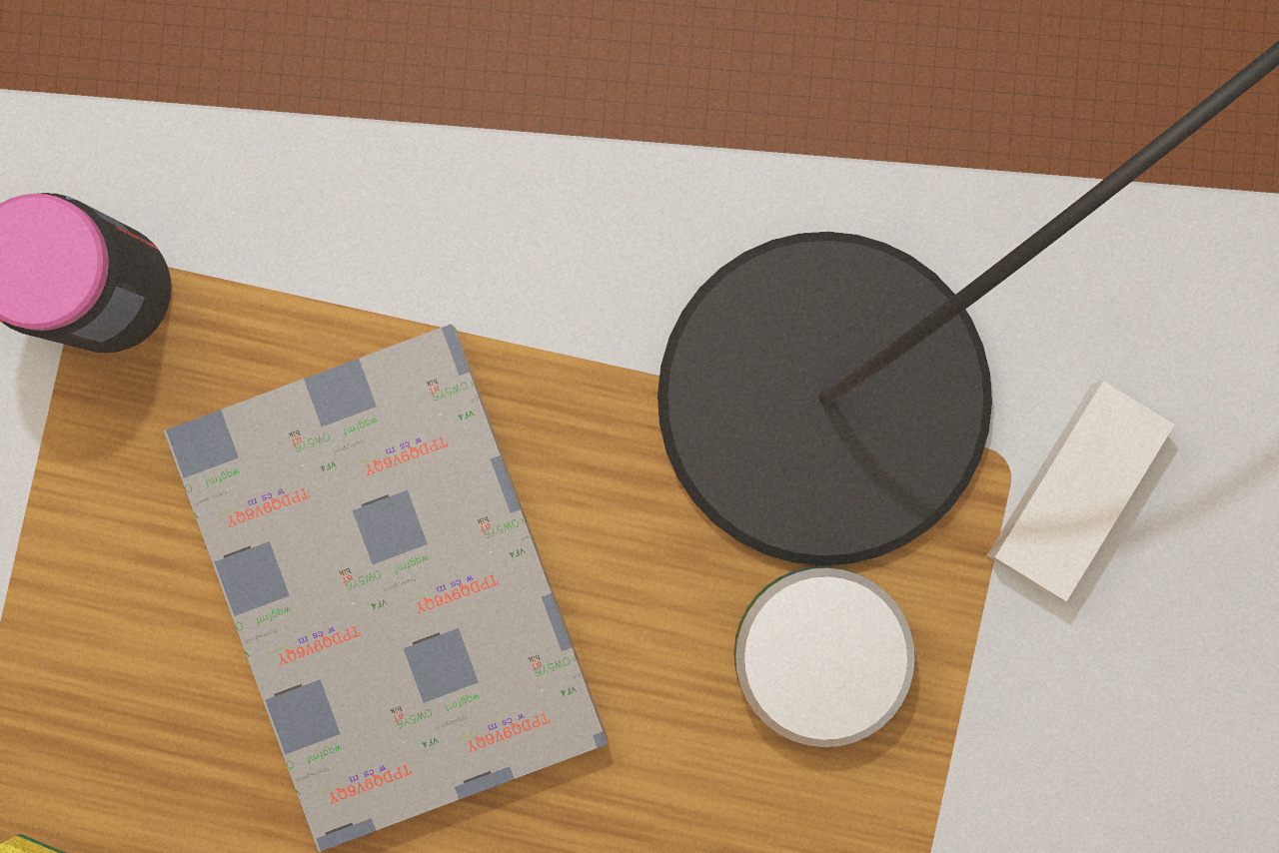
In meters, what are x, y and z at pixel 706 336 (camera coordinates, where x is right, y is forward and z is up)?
(0.033, 1.171, 0.044)

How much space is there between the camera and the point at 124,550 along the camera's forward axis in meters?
1.187

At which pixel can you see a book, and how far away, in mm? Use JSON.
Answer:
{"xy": [386, 587], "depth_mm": 1159}

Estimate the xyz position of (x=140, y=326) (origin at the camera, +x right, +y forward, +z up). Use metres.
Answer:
(-0.237, 1.150, 0.048)

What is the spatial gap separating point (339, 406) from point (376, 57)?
0.890 metres

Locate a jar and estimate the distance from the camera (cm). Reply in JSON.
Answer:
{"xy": [78, 275], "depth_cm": 104.5}

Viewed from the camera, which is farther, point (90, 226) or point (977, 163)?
point (977, 163)

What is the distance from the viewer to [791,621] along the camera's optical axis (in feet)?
3.774

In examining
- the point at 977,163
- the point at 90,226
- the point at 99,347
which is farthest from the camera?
the point at 977,163

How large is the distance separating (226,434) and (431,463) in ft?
0.325

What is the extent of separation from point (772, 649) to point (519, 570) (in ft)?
0.415

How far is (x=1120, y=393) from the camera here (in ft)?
3.801

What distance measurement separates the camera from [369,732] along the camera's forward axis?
1158 mm

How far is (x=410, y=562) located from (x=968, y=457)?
0.896ft

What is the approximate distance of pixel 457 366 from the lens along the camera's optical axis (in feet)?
3.813

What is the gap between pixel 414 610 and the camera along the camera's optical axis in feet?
3.803

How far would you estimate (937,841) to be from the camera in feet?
3.880

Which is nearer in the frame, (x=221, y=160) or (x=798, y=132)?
(x=221, y=160)

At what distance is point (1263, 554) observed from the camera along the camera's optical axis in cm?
118.6
